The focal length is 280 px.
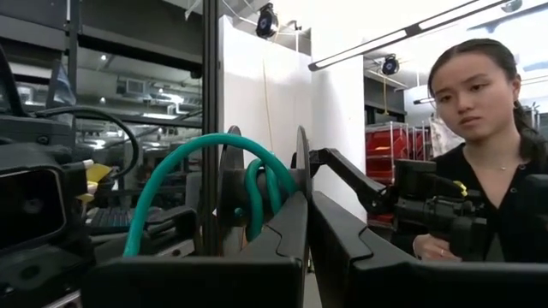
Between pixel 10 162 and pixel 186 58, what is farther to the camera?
pixel 186 58

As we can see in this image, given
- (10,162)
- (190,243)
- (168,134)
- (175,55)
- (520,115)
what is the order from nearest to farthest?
(10,162) → (190,243) → (520,115) → (175,55) → (168,134)

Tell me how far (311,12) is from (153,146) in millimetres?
2626

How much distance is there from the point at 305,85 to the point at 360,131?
0.940 m

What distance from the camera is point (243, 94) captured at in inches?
132.97

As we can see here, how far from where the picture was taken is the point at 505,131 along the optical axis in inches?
23.16

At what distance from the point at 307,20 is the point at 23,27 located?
2.821m

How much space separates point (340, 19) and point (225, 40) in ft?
4.634

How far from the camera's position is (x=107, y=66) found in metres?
3.262

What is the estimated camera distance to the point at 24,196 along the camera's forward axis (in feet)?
0.457

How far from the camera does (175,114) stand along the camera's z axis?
3763mm

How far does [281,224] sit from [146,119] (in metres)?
3.945

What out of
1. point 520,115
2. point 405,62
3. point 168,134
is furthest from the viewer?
point 405,62

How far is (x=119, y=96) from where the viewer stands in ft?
11.278

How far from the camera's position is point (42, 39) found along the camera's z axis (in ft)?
7.695

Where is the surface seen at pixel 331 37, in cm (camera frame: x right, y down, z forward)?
(67.1, -145.6, 335.6)

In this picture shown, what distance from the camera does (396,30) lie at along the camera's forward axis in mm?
2691

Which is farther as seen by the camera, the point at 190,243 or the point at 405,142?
the point at 405,142

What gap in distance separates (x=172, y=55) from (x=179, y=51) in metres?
0.101

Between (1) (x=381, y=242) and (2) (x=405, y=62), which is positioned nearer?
(1) (x=381, y=242)

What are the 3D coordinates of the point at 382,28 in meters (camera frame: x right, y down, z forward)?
(1.196, -1.452, 3.114)

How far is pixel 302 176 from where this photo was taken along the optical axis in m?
0.115

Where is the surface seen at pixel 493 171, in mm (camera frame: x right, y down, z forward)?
(480, 32, 606)
